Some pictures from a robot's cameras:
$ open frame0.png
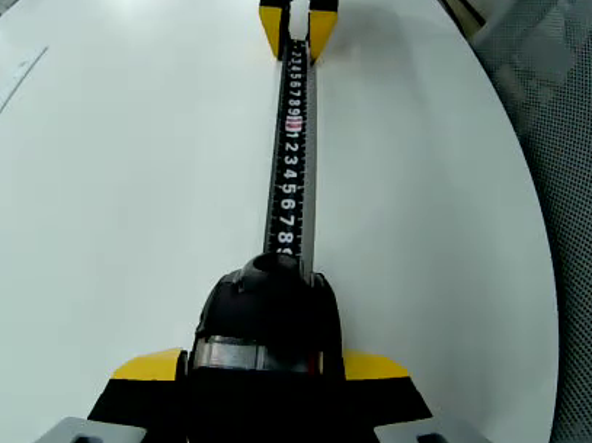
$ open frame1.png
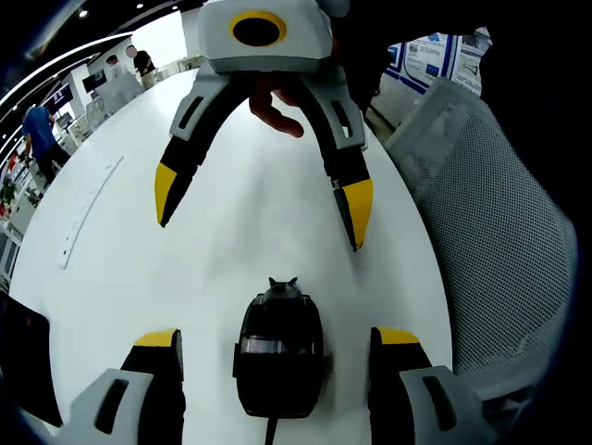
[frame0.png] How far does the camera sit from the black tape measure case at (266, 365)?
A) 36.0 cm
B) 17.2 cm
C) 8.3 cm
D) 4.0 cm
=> C) 8.3 cm
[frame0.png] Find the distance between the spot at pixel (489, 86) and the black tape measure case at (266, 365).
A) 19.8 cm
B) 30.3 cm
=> B) 30.3 cm
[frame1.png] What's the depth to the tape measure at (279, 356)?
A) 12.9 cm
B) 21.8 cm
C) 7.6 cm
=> C) 7.6 cm
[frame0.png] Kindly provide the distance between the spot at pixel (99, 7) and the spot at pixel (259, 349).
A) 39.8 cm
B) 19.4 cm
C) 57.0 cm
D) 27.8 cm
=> C) 57.0 cm
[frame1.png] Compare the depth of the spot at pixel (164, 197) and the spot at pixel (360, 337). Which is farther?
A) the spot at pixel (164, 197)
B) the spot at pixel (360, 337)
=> B) the spot at pixel (360, 337)
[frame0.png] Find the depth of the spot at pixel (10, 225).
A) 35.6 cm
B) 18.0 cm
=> B) 18.0 cm
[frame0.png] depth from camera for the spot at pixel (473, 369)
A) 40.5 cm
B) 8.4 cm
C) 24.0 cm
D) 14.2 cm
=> D) 14.2 cm
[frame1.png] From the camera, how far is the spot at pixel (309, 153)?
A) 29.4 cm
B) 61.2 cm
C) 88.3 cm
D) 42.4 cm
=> A) 29.4 cm
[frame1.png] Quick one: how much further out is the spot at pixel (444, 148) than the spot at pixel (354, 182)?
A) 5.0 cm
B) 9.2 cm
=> B) 9.2 cm
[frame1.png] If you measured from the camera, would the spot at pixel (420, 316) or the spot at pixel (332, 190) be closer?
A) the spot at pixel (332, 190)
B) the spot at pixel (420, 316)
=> B) the spot at pixel (420, 316)
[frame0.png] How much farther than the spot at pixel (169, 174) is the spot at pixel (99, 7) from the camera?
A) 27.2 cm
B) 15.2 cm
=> B) 15.2 cm
